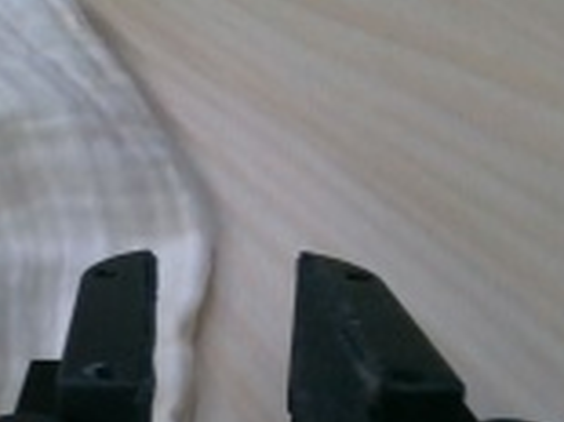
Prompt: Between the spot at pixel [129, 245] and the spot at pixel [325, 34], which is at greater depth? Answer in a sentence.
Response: It's the spot at pixel [325, 34].

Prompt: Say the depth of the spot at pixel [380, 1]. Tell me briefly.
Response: 8.2 inches from the camera.

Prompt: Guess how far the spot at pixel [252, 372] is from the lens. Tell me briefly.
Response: Approximately 6.0 inches.

